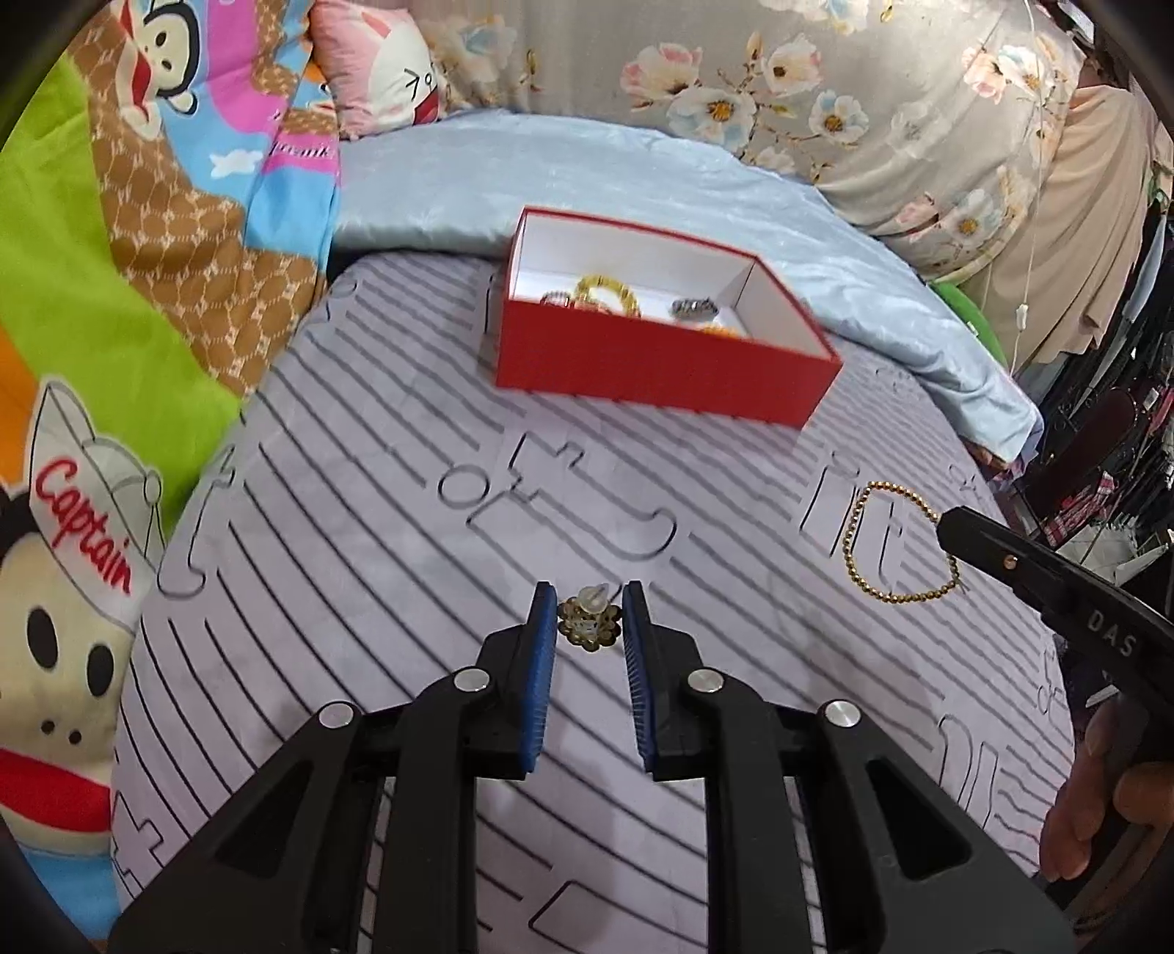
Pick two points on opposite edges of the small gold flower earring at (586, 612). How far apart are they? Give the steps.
Real size: about 1.7 cm
Edges: (577, 593), (602, 647)
Apparent size = sqrt((602 - 577)^2 + (647 - 593)^2) = 60 px
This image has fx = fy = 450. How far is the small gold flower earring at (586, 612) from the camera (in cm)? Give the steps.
Depth = focal length * real size / apparent size = 450 * 1.7 / 60 = 12.8 cm
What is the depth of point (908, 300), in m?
0.621
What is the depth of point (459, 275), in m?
0.358
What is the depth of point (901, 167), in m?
0.783
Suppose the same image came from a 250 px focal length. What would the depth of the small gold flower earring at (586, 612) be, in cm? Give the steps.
Depth = focal length * real size / apparent size = 250 * 1.7 / 60 = 7.1 cm
